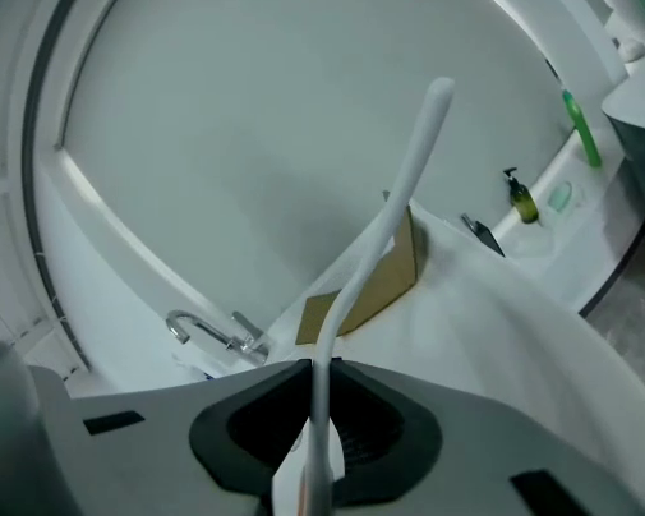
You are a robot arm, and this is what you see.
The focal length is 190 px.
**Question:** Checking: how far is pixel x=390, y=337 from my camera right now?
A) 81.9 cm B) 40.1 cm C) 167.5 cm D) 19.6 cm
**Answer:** D

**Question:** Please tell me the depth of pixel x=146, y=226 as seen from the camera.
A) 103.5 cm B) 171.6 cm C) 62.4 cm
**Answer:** C

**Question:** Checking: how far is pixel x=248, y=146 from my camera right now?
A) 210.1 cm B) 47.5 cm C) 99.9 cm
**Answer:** B

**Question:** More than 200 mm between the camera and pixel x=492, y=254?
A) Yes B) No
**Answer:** B

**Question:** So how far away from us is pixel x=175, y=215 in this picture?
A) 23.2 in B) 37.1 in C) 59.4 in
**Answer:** A

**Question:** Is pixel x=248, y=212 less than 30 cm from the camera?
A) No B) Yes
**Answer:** A

